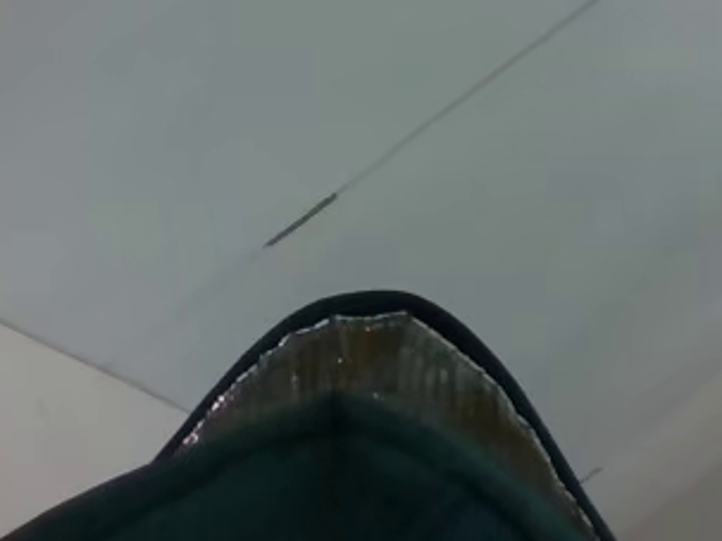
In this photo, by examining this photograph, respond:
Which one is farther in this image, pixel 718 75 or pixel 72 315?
pixel 718 75

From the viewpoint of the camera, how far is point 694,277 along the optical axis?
108.7cm

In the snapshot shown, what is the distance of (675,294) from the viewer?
1094mm

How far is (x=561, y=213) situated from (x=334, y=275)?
16.4cm

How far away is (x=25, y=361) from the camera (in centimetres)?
65.0

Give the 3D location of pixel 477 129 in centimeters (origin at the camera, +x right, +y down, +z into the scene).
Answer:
(5.9, -7.1, 72.4)

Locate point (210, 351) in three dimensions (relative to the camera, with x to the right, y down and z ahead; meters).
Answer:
(-0.079, 0.043, 0.772)

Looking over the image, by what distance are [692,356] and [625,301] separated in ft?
0.762

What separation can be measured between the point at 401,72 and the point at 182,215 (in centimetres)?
11.7

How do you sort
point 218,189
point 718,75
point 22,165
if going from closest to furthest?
point 22,165 < point 218,189 < point 718,75

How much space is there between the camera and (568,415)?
119.7 centimetres

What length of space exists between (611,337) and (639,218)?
0.184 m

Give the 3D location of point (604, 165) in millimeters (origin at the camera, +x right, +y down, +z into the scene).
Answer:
(141, -61, 837)

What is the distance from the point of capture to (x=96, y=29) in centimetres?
51.9

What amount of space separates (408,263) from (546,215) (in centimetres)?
9.9

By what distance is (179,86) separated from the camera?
0.570 metres

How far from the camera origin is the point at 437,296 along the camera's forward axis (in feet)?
2.836

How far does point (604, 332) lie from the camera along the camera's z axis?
42.44 inches

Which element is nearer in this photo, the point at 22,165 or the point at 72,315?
the point at 22,165

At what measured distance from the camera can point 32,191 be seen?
0.579 metres

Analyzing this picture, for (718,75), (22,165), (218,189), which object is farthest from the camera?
(718,75)

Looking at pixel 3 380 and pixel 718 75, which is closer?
pixel 3 380

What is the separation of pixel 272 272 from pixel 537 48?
0.572ft
